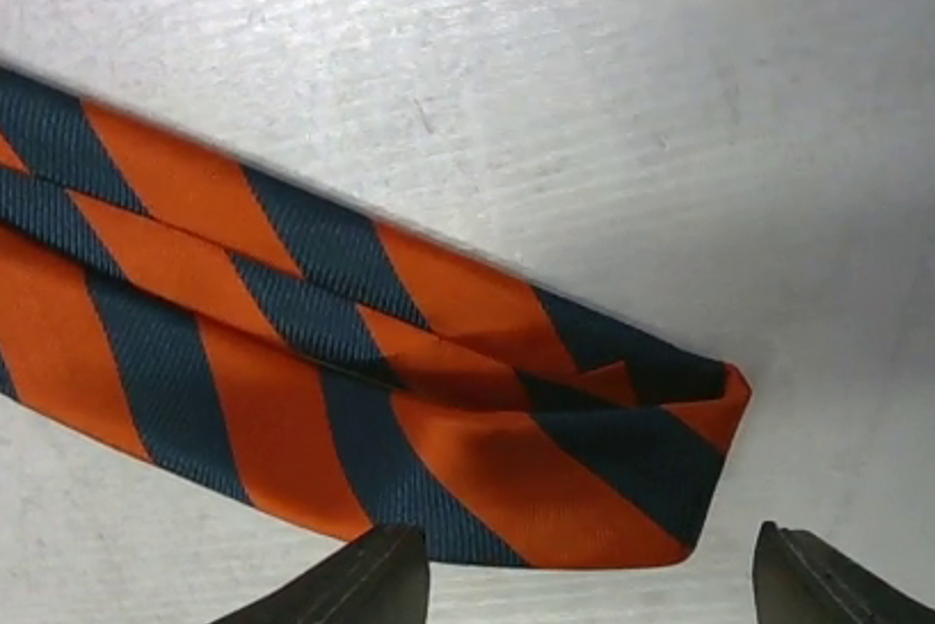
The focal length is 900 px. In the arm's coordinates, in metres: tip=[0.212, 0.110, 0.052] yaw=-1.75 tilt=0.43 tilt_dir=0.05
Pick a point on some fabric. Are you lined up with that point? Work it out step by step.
Fabric: at (280, 346)
Spot straight below the gripper: (590, 459)
Gap right in the picture: about -0.070 m
Gap up in the picture: about 0.012 m
Picture right, in the arm's axes = (cos(yaw), sin(yaw)) = (cos(-1.75), sin(-1.75)) = (-0.178, -0.984)
Picture up, in the arm's axes = (-sin(yaw), cos(yaw)) = (0.984, -0.178)
Move = gap right * picture right + gap up * picture up = -0.070 * (-0.178, -0.984) + 0.012 * (0.984, -0.178) = (0.024, 0.067) m
Goal = tip + move = (0.212, 0.110) + (0.024, 0.067) = (0.236, 0.177) m
Length of the move = sqrt(0.024^2 + 0.067^2) = 0.071 m
Lined up (within 0.02 m)? 0.071 >= 0.02, so no
